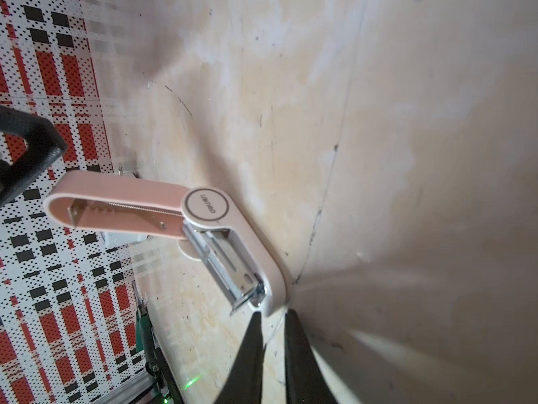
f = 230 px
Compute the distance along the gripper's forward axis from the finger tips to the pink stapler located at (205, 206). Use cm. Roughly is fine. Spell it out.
three centimetres
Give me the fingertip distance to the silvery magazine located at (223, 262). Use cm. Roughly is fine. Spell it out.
three centimetres
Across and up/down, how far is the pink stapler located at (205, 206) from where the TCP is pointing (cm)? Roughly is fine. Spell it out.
left three centimetres, up four centimetres
